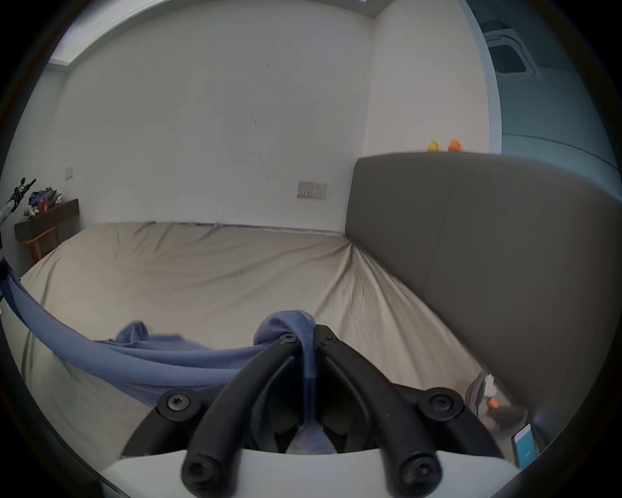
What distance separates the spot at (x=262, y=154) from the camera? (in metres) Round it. About 0.93 metres.
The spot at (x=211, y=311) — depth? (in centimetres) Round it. That's 39 centimetres.
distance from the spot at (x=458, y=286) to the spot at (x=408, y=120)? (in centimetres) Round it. Estimated: 71 centimetres.
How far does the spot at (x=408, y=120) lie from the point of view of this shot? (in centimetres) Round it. Close to 61 centimetres.
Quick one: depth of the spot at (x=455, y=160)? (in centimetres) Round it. Somewhere near 37 centimetres.
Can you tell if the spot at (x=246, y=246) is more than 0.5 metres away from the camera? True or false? True.
